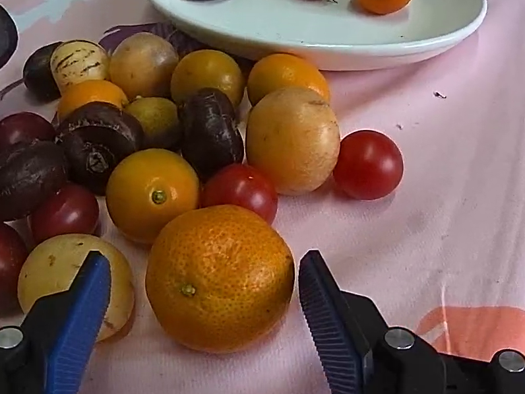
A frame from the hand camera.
To pick up the large mandarin at (x=219, y=278), how wide is it across?
(1) 2.3cm
(2) 4.4cm
(2)
Who is nearer to the camera, the large mandarin at (x=219, y=278) or the desk at (x=500, y=169)?
(1) the desk
(2) the large mandarin
(2)
What's the depth to the white plate at (x=434, y=24)?
(1) 23.9cm
(2) 47.3cm
(1)
